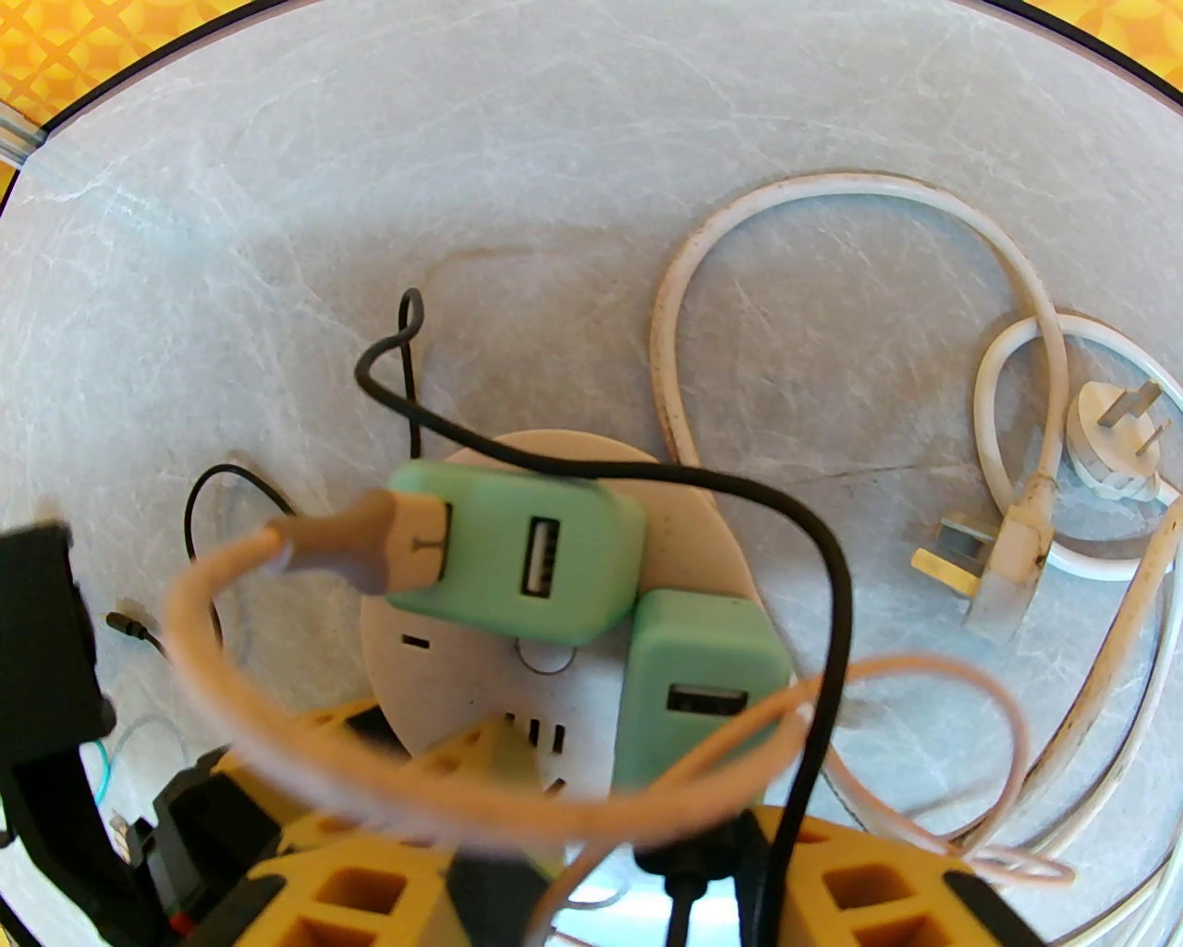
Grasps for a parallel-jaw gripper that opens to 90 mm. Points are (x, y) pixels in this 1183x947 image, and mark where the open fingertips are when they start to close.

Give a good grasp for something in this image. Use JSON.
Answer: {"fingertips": [[136, 659], [139, 593]]}

